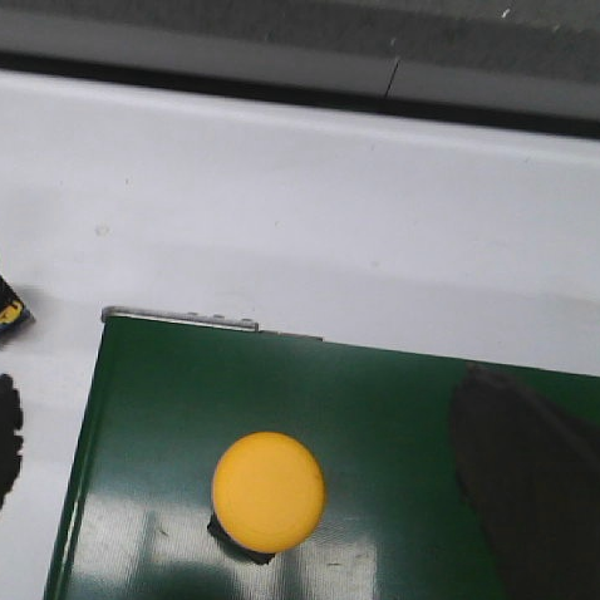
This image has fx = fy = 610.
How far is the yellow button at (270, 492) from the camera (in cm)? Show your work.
True span ≈ 4.1 cm
Edges: (212, 492), (324, 492)
Apparent span = 324 - 212 = 112 px
Distance from the camera = focal length × true span / apparent span = 610 × 4.1 / 112 = 22.3 cm
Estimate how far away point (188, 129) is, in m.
0.438
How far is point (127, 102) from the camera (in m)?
0.446
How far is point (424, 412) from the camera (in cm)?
29.1
